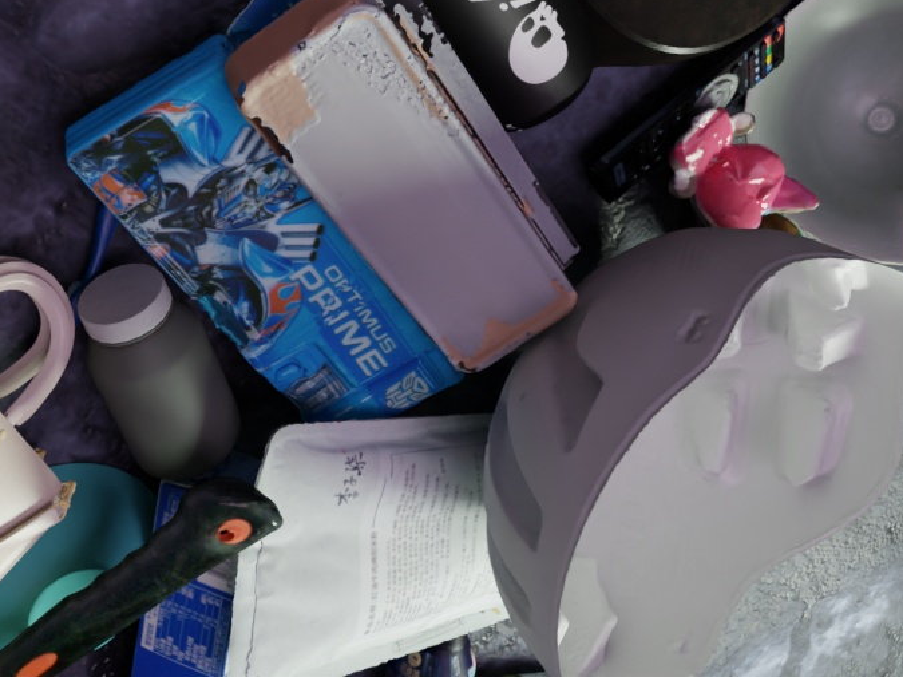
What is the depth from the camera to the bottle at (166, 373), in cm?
61.0
